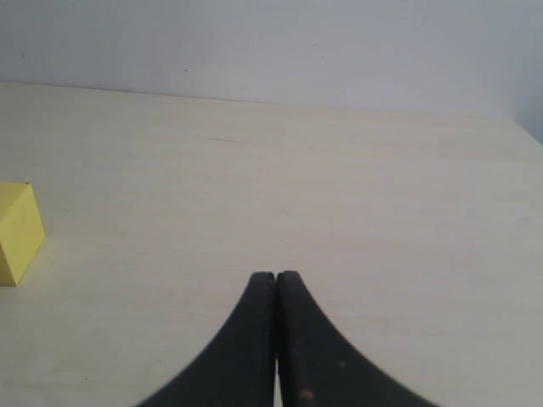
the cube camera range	30.9 cm.
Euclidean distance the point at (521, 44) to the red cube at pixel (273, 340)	No red cube visible.
